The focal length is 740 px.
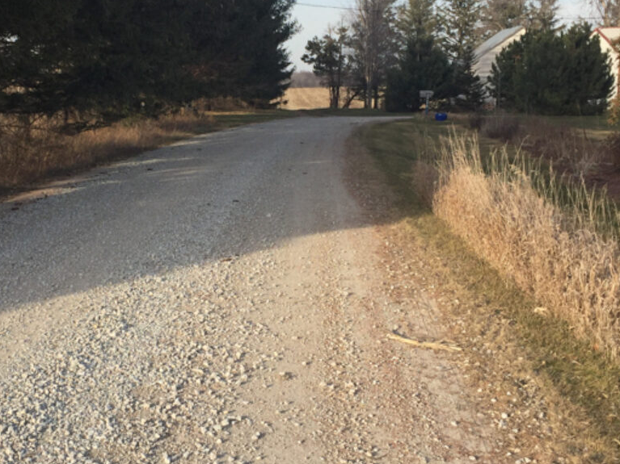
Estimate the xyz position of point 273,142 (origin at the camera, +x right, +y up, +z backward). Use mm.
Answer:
(-1046, 2537, -21062)

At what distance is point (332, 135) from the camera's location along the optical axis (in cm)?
2418

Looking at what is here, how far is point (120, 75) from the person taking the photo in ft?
44.0

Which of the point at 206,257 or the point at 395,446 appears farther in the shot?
the point at 206,257

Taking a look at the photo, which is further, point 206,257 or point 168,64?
point 168,64

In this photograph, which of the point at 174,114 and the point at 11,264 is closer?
the point at 11,264

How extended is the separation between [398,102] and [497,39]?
1495 centimetres

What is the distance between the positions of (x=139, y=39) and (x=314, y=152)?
19.0ft

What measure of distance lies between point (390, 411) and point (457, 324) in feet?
5.44

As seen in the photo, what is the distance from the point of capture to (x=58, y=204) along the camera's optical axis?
10372 mm

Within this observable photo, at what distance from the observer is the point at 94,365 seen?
15.0 ft

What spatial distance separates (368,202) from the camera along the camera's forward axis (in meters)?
10.8

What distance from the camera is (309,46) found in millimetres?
60101

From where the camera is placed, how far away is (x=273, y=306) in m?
5.94

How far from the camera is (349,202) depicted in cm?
1093

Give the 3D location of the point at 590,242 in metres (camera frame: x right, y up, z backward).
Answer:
(2.26, -0.09, -6.47)

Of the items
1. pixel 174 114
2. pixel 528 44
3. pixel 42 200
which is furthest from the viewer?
pixel 528 44

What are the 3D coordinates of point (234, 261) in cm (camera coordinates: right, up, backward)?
(-75, -30, -734)

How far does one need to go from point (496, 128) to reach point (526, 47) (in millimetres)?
15447

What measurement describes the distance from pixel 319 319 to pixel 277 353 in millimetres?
817

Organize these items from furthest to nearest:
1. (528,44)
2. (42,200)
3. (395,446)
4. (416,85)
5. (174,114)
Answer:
(416,85) → (528,44) → (174,114) → (42,200) → (395,446)

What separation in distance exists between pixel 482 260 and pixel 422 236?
1.23 meters

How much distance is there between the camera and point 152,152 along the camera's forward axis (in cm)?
1822
